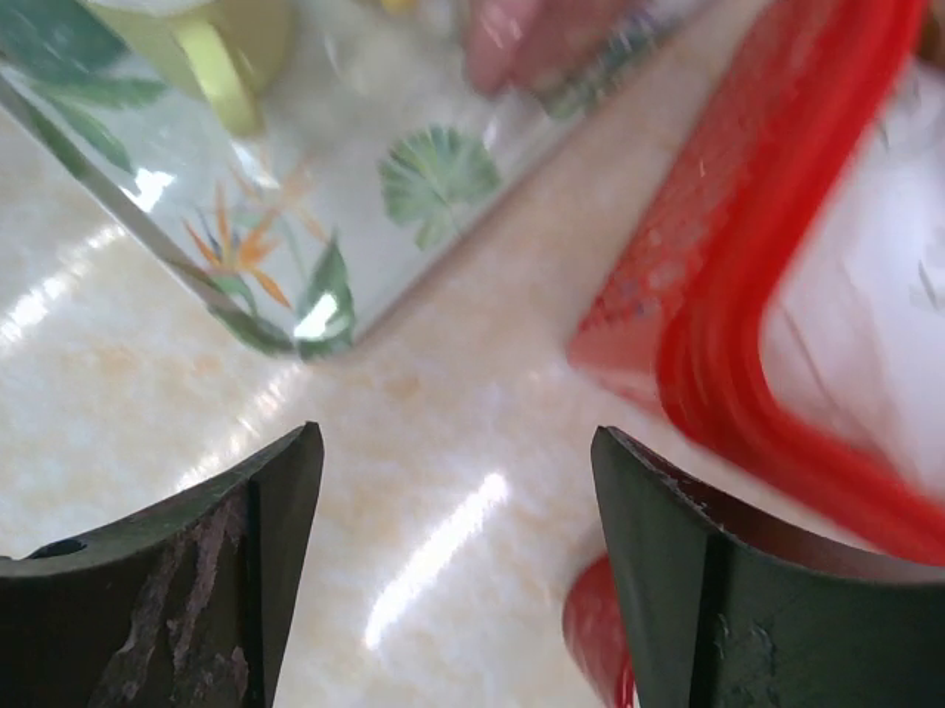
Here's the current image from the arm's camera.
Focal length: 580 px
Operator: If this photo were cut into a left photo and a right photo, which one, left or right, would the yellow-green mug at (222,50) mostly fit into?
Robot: left
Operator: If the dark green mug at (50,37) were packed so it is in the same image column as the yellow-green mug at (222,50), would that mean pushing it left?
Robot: no
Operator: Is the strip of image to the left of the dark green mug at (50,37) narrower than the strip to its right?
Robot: yes
